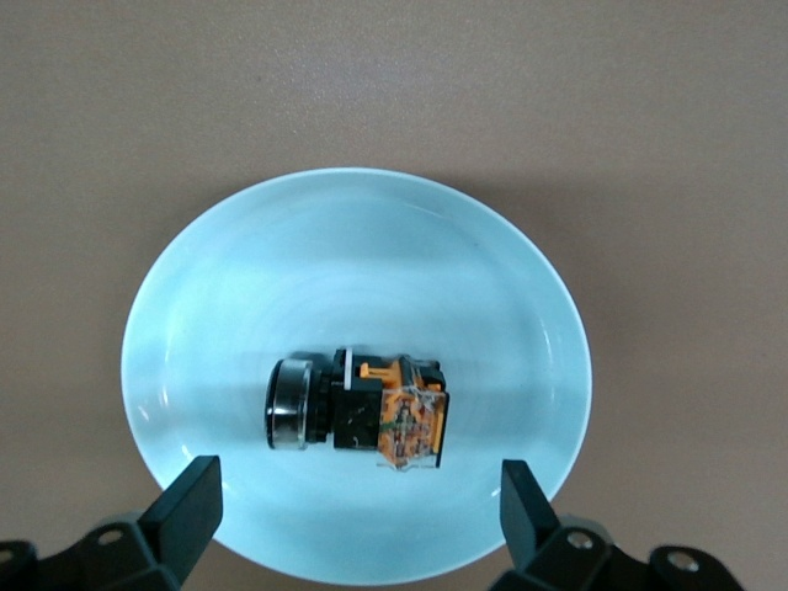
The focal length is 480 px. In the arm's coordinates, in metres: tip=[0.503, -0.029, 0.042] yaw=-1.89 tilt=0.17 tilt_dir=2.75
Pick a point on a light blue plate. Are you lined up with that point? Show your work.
Light blue plate: pixel (365, 259)
Where the gripper would land: (368, 444)
Error right in the image ~ 0.000 m
Error up in the image ~ 0.065 m
Image right, in the arm's axes = (cos(yaw), sin(yaw)) = (cos(-1.89), sin(-1.89)) = (-0.314, -0.949)
Image up, in the arm's axes = (-sin(yaw), cos(yaw)) = (0.949, -0.314)
Move = error right * image right + error up * image up = 0.000 * (-0.314, -0.949) + 0.065 * (0.949, -0.314) = (0.062, -0.020) m
Goal = tip + move = (0.503, -0.029) + (0.062, -0.020) = (0.565, -0.049) m
Length of the move = sqrt(0.062**2 + (-0.020)**2) = 0.065 m
Lined up (within 0.02 m)? 0.065 >= 0.02, so no
